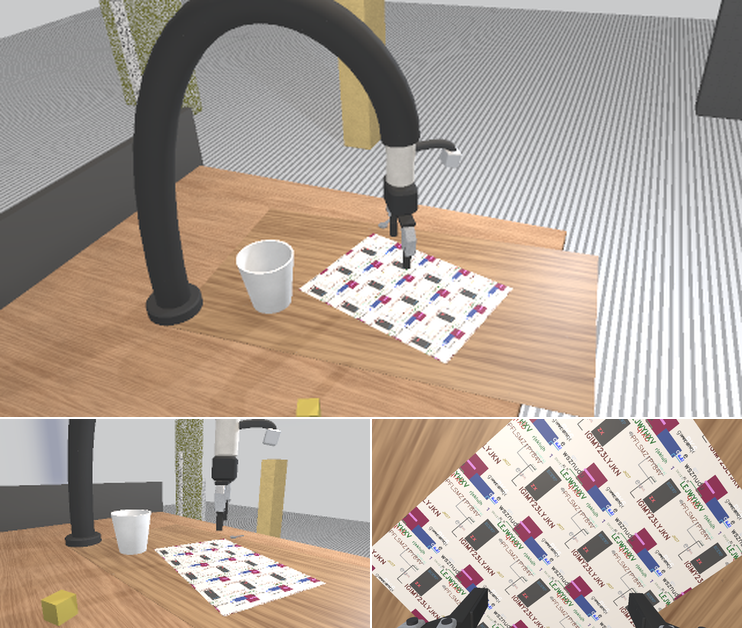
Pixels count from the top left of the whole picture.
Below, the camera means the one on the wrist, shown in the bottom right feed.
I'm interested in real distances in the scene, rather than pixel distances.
The straight-line distance between the spot at pixel (486, 512) and the spot at pixel (581, 626) is 136 millimetres.
The estimated depth of the spot at pixel (486, 512) from the camera is 234 millimetres.
From the viewpoint of this photo, the spot at pixel (445, 461) is 227 millimetres away.
The photo places the spot at pixel (398, 542) at a depth of 243 millimetres.
In this image, the depth of the spot at pixel (555, 578) is roughly 244 millimetres.
The spot at pixel (581, 626) lies at roughly 254 millimetres from the camera.
